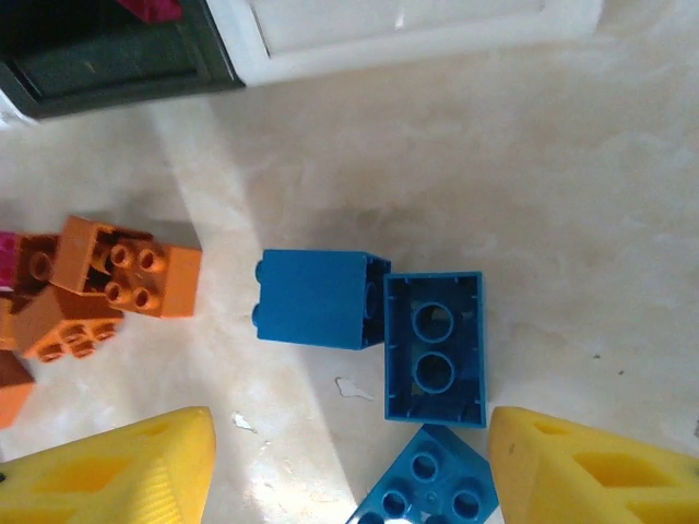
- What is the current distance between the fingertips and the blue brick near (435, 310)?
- 6.0 cm
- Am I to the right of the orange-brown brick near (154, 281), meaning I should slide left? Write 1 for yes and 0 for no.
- 1
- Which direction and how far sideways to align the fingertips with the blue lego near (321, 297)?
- 1.0 cm to the left
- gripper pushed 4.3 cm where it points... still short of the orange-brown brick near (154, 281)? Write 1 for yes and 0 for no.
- 1
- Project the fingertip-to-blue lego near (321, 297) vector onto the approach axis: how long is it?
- 5.4 cm
